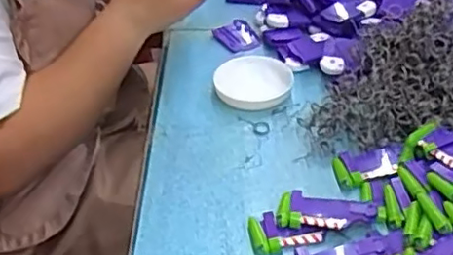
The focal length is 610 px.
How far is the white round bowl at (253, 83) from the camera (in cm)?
72.4
